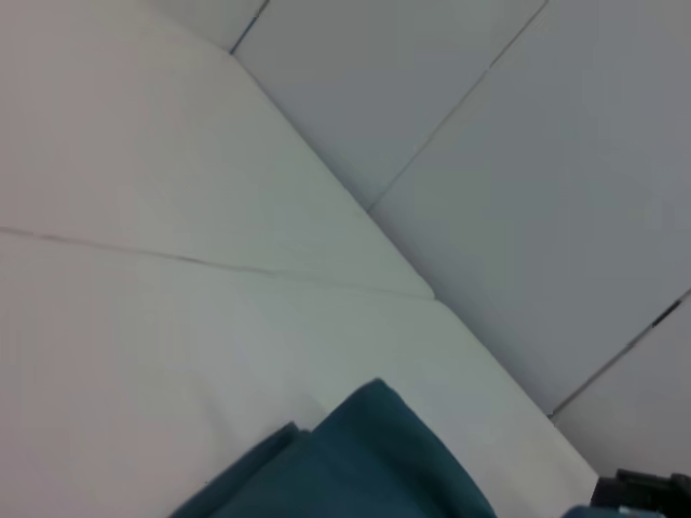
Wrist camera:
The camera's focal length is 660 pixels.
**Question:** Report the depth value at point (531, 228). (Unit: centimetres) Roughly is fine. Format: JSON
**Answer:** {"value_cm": 87}

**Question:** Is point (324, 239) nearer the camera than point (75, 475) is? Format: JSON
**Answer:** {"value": false}

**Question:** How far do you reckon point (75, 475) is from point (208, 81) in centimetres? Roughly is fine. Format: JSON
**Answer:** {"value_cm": 73}

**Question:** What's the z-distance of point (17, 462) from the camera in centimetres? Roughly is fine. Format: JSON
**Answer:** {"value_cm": 27}

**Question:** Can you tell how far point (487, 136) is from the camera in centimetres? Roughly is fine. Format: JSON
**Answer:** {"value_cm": 91}

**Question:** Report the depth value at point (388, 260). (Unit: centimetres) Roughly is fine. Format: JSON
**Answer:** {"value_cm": 86}

